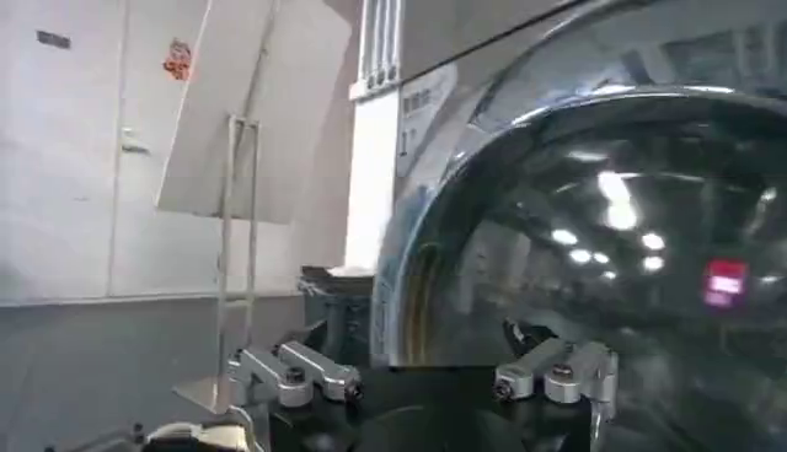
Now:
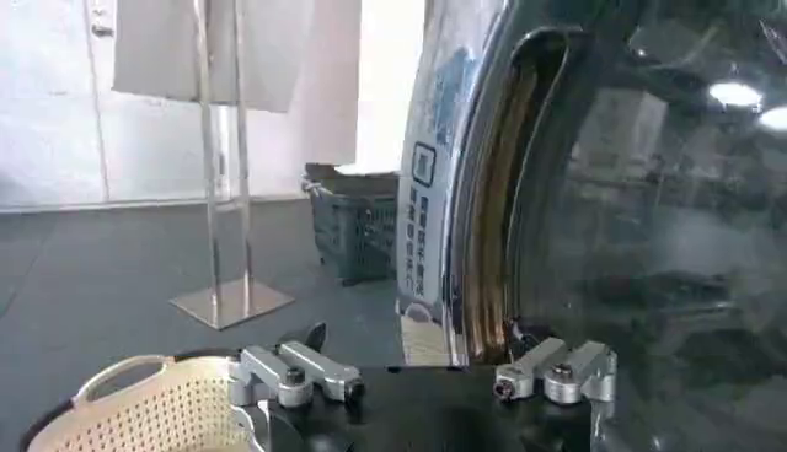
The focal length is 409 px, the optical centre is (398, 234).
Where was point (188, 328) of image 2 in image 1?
[191, 412]
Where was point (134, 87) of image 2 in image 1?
[172, 206]
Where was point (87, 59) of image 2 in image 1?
[113, 171]
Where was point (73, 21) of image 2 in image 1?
[104, 139]
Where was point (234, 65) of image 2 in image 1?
[251, 190]
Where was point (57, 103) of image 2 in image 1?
[79, 208]
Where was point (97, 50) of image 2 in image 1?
[123, 165]
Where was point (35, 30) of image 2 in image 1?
[73, 148]
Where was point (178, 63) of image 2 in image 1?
[208, 189]
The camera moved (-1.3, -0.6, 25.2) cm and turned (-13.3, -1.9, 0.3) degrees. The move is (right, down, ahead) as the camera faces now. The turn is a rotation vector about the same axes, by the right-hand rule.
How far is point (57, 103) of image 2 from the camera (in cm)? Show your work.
In image 1: (79, 208)
Lens distortion: small
With the camera's turn undone = (79, 208) rotated by (13.3, 1.9, -0.3) degrees = (87, 113)
Disparity in x = 87 - 57 = 30 px
Pixels from centre = 87 - 398 = -311 px
Depth = (focal length · move right - pixels from centre · move ahead) / disparity = (409 · (-1.3) - (-311) · 25.2) / 30 = (-531.7 - (-7837.2)) / 30 = 7305.5 / 30 = 243.5 cm
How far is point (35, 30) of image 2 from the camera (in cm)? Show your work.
In image 1: (73, 148)
Lens distortion: small
With the camera's turn undone = (73, 148) rotated by (13.3, 1.9, -0.3) degrees = (69, 47)
Disparity in x = 69 - 35 = 34 px
Pixels from centre = 69 - 398 = -329 px
Depth = (focal length · move right - pixels from centre · move ahead) / disparity = (409 · (-1.3) - (-329) · 25.2) / 34 = (-531.7 - (-8290.8)) / 34 = 7759.1 / 34 = 228.2 cm
